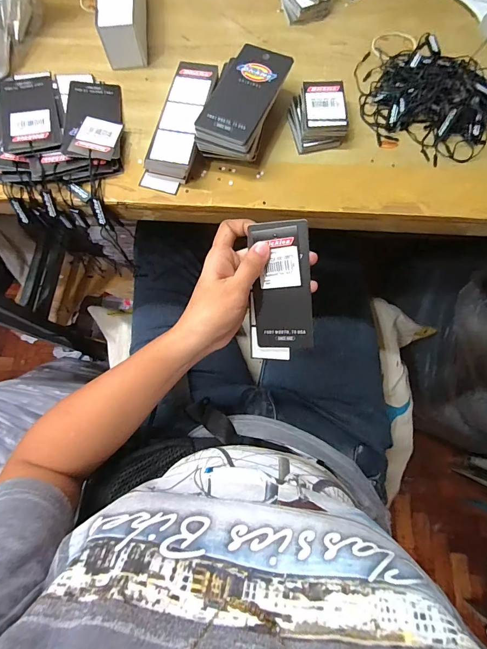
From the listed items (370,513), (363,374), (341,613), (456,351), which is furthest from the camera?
(456,351)

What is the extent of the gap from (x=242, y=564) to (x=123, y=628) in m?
0.07

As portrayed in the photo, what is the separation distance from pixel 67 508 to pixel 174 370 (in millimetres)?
136

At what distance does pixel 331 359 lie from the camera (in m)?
0.47

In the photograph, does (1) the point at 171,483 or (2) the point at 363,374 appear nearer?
(1) the point at 171,483

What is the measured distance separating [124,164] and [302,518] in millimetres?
332

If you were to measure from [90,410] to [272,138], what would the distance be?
301 millimetres

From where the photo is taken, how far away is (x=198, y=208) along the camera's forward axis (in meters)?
0.31

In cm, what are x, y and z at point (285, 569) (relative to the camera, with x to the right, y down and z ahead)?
(2.4, 14.3, 21.0)

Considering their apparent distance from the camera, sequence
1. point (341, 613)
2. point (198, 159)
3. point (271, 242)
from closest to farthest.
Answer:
point (341, 613)
point (271, 242)
point (198, 159)

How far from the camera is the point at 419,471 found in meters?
1.03

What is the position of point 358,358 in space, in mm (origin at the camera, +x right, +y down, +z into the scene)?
(152, 44, 464)

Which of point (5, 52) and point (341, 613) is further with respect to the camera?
point (5, 52)

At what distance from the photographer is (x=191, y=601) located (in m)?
0.19

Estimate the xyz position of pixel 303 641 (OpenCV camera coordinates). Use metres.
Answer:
(0.030, 0.158, 0.181)

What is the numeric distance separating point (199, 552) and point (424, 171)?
35.4cm

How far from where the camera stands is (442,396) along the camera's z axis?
0.83 metres

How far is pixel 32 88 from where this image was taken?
0.33m

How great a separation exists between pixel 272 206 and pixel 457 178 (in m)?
0.17

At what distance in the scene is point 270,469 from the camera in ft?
1.03

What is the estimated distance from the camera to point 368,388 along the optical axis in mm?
461

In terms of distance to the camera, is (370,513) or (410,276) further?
(410,276)

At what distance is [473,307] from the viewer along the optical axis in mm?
732
